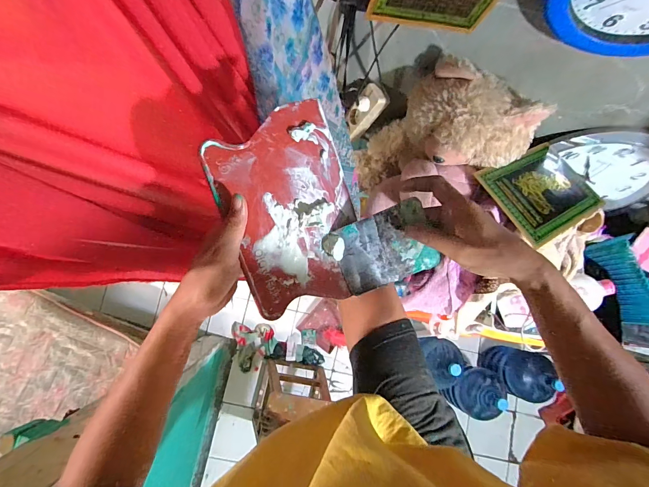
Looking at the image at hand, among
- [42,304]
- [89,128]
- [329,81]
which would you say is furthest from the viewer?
[42,304]

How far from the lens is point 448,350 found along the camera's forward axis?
1807mm

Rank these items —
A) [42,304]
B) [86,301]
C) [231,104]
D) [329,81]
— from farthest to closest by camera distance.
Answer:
[86,301], [42,304], [329,81], [231,104]

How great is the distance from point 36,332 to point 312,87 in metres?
1.53

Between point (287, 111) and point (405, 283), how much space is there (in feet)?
2.08

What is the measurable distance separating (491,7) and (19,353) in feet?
6.19

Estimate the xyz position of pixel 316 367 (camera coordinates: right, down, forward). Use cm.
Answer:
(-5.0, 76.3, 201.5)

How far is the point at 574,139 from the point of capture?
2.769 ft

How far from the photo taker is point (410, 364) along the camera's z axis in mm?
483

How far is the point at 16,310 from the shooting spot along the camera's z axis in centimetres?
132.4

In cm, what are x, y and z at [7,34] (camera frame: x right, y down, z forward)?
(-20.3, -13.3, 21.3)

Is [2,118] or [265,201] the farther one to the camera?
[265,201]

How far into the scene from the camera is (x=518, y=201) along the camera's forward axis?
71.3cm

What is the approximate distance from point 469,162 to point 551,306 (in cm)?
49.3

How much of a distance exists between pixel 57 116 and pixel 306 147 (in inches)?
8.33

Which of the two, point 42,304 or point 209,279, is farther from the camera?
point 42,304

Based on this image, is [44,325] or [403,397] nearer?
[403,397]

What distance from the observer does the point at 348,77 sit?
31.88 inches

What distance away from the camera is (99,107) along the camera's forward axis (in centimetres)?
29.4

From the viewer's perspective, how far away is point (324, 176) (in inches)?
14.36

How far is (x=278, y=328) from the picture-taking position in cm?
205.3

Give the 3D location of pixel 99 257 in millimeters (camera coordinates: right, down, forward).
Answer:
(-201, 13, 293)

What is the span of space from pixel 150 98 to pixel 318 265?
0.24m
